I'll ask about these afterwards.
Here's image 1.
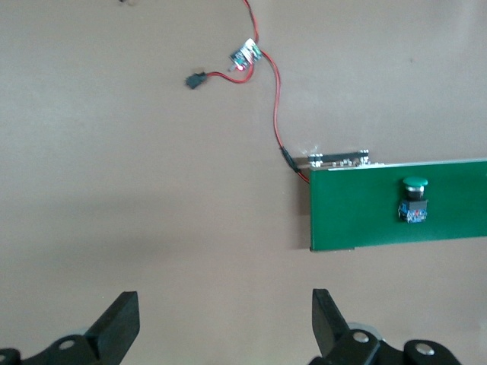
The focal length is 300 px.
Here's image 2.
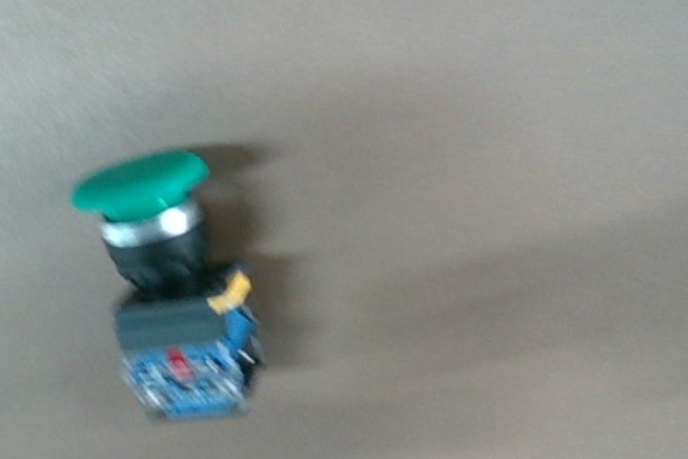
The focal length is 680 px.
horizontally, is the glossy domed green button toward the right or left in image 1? Right.
